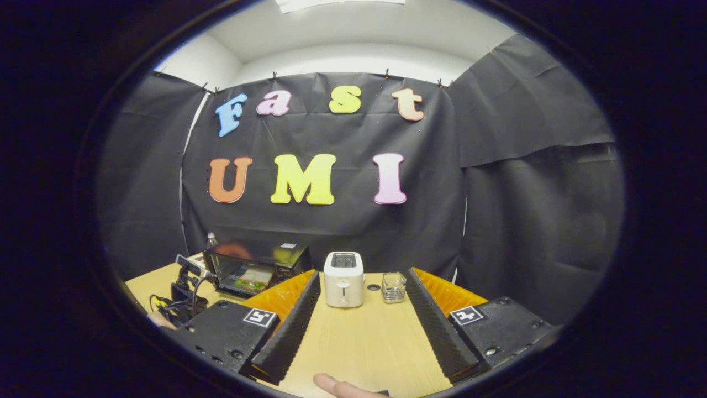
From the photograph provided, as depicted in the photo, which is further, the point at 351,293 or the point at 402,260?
the point at 402,260

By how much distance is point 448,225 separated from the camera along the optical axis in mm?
907

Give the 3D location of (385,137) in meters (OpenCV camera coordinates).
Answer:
(0.168, -0.412, 0.915)

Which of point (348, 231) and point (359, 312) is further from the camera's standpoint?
point (348, 231)

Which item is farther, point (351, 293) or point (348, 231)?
point (348, 231)

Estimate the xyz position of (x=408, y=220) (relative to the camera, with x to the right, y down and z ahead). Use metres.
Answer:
(0.287, 0.109, 0.928)

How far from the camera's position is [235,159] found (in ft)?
2.97

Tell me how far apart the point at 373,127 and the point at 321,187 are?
47.1 centimetres

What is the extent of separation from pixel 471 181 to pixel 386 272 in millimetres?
755

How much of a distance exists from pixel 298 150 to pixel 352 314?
0.93 meters

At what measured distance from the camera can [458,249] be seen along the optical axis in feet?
3.02

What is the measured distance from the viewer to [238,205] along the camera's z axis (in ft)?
2.94

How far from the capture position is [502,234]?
0.59 meters

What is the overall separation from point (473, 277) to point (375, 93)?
1351 mm

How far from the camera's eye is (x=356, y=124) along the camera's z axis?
91.7cm

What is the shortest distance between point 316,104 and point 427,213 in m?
0.97

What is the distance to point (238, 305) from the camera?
0.06m

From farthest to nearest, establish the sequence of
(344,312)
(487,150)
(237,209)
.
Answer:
(237,209)
(487,150)
(344,312)

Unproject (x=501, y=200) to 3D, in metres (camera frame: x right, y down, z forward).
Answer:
(0.665, -0.011, 0.611)

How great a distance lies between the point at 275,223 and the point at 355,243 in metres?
0.46

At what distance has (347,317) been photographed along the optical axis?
441mm

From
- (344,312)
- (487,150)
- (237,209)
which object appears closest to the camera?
(344,312)

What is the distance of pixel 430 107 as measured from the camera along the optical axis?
883mm
